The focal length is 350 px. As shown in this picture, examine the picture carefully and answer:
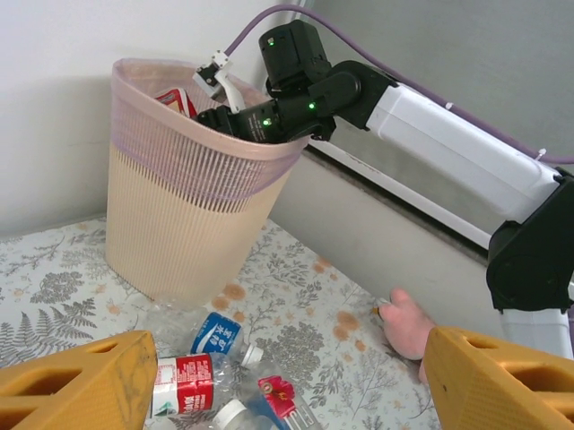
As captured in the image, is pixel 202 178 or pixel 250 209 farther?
pixel 250 209

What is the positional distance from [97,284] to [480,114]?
0.73 meters

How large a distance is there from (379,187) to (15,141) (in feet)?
2.30

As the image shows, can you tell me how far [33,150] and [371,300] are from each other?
0.67m

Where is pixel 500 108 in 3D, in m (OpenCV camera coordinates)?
(0.401, -0.197, 0.647)

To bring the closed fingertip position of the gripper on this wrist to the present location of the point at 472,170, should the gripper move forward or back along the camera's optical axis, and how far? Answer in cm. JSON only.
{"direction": "forward", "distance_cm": 25.2}

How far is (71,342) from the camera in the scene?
44.1 cm

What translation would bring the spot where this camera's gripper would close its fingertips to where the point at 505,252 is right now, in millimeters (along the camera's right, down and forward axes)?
(209, 0, 239)

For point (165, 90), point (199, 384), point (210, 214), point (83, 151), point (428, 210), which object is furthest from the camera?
point (428, 210)

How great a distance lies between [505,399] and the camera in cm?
6.1

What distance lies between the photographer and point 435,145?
0.35 metres

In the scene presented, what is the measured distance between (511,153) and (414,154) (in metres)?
0.09

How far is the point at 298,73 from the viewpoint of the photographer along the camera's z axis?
1.307 ft

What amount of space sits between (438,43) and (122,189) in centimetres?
63.1

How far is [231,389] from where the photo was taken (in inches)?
16.21

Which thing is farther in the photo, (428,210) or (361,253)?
(361,253)

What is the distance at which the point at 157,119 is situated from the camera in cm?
39.3

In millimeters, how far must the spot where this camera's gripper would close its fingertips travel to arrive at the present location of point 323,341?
537

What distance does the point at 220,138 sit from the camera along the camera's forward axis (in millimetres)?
380

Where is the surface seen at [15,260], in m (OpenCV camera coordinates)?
(-0.391, 0.066, 0.510)

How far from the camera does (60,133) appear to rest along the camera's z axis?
0.56 meters

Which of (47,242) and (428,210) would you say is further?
(428,210)

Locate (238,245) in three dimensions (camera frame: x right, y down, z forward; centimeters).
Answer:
(-6.7, 4.5, 52.9)

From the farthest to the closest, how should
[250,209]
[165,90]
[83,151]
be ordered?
[83,151] → [165,90] → [250,209]

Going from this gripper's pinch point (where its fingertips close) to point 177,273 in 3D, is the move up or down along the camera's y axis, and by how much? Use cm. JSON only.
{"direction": "down", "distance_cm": 4.8}

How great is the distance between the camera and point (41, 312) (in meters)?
0.46
